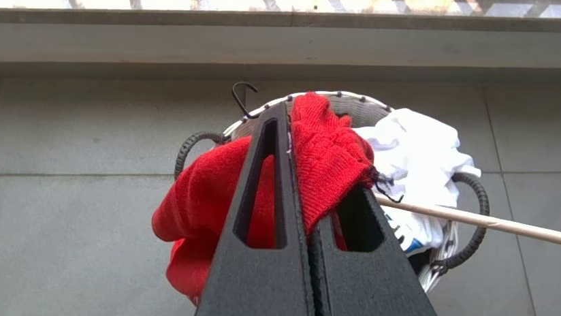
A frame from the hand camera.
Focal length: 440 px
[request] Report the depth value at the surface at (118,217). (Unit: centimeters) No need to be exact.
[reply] About 94 cm
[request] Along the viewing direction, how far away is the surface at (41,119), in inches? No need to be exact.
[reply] About 39 in
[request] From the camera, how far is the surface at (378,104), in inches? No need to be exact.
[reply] About 28 in
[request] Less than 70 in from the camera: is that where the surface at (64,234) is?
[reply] Yes
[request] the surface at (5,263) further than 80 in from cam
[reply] No
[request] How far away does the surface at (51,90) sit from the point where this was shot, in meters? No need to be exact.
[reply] About 1.03 m
